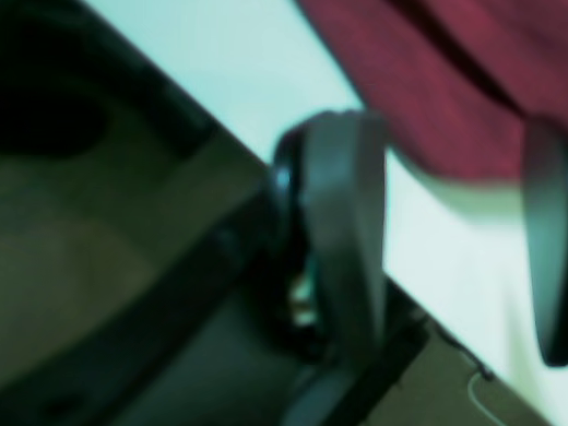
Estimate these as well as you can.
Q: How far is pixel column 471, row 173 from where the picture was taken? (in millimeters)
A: about 162 millimeters
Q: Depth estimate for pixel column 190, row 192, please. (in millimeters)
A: about 1046 millimeters
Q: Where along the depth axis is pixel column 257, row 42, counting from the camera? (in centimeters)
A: about 18.2 centimeters
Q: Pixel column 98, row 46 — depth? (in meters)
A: about 1.073 meters
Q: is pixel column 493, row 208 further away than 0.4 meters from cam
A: no
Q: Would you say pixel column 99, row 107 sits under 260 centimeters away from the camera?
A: yes
